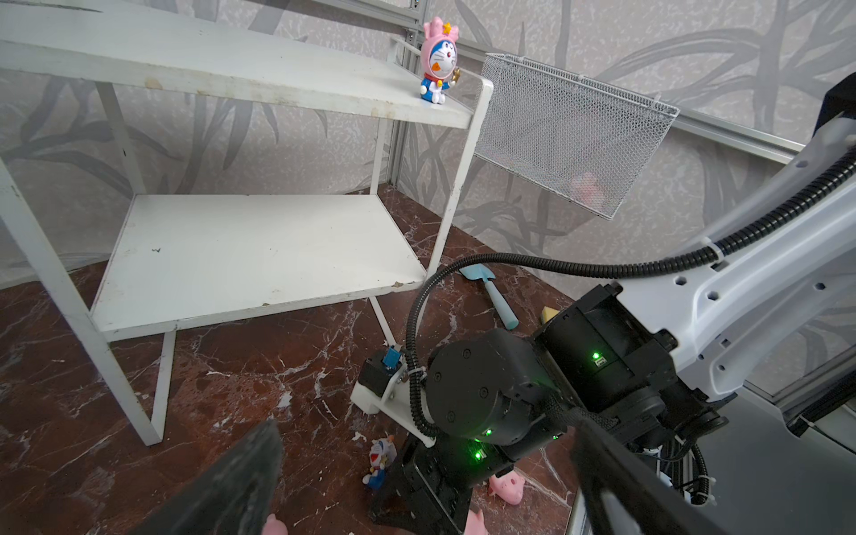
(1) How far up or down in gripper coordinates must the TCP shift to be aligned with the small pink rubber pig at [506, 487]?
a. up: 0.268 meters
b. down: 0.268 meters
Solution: b
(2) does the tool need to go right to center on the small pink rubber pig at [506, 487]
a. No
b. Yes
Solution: b
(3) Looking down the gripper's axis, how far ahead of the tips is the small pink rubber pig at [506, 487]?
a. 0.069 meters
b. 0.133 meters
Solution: b
